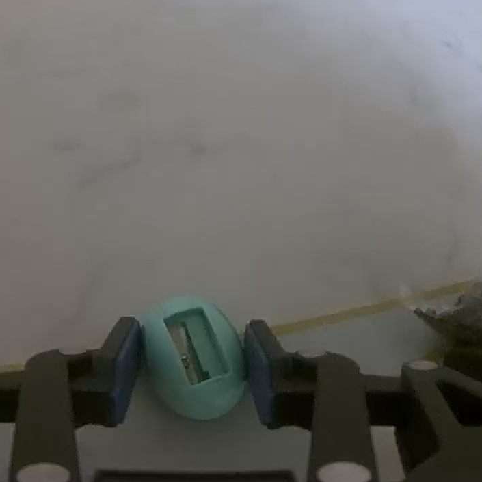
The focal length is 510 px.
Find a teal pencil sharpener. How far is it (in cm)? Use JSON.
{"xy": [193, 348], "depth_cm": 14.7}
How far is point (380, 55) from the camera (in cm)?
28.5
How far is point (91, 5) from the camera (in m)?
0.306
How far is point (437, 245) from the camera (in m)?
0.203
